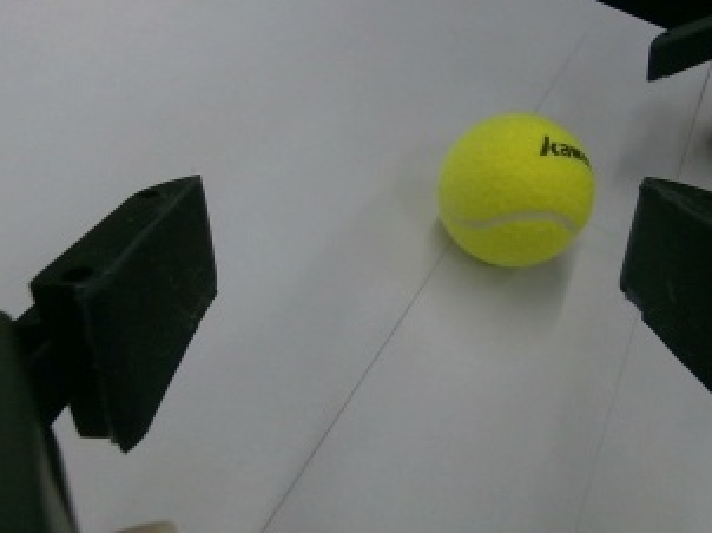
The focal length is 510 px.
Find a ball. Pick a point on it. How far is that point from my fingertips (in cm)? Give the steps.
Where the fingertips would meet: pixel (409, 228), depth ≈ 10.8 cm
Ball: pixel (517, 192), depth ≈ 19.4 cm
Ahead = object depth − fingertip depth = 19.4 − 10.8 = 8.6 cm
Right of the fingertips ≈ 4.5 cm
Down from the fingertips ≈ -1.7 cm
Total distance = √(ahead² + right² + down²) = √(8.6² + 4.5² + (-1.7)²) = 9.9 cm
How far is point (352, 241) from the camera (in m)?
0.236
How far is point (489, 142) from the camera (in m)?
0.201
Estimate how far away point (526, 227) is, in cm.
19.9
